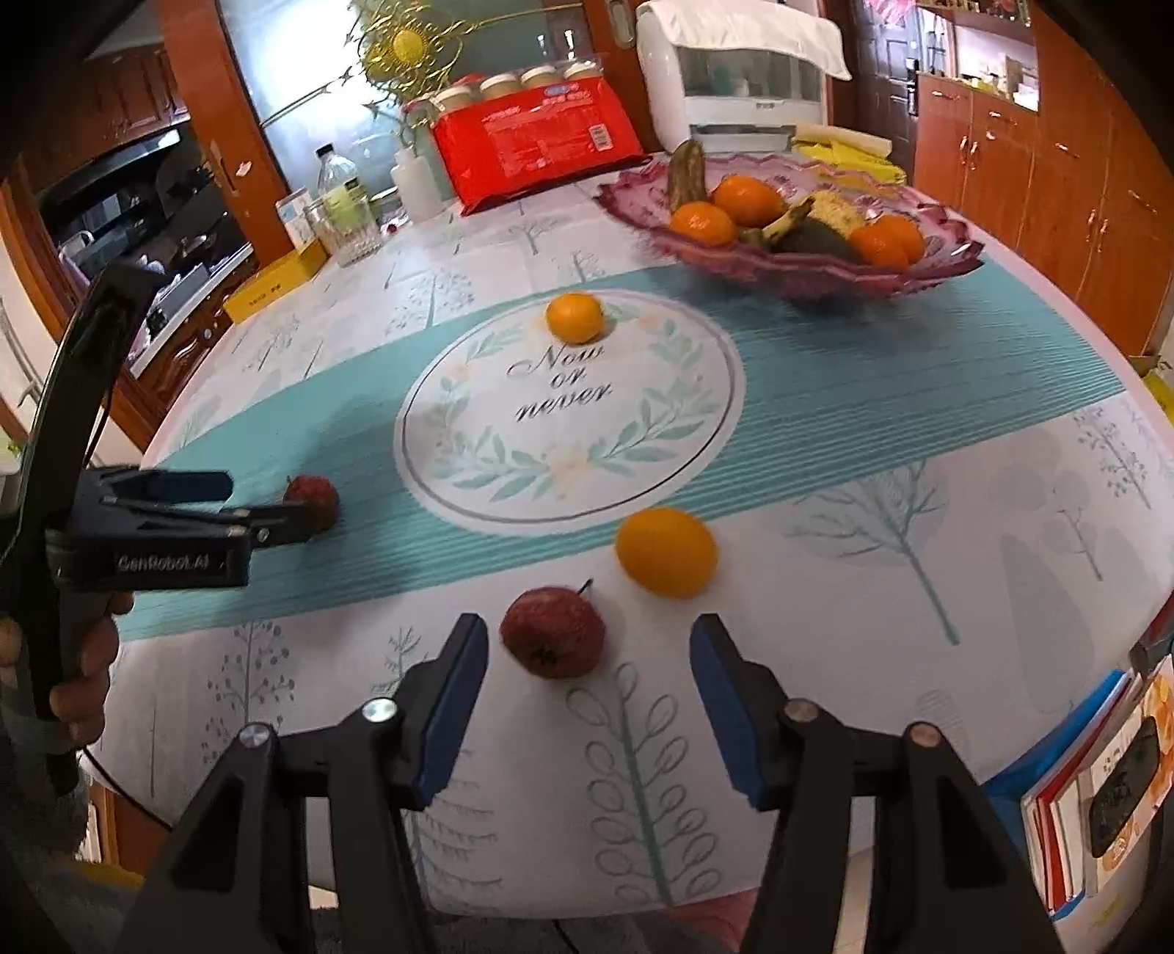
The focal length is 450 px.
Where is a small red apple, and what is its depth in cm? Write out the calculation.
Position in the image: (552, 630)
Edges: (519, 596), (591, 669)
Apparent size = √((591 - 519)² + (669 - 596)²) = 103 px
True size ≈ 3.3 cm
Depth = focal length · true size / apparent size = 450 · 3.3 / 103 = 14.4 cm
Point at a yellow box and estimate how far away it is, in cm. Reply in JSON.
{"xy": [291, 269], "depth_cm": 52.1}
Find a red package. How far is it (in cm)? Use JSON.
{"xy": [503, 147], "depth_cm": 45.3}
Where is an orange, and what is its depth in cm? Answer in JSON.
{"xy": [698, 220], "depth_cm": 21.4}
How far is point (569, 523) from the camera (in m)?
0.19
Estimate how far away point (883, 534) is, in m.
0.16
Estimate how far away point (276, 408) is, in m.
0.31
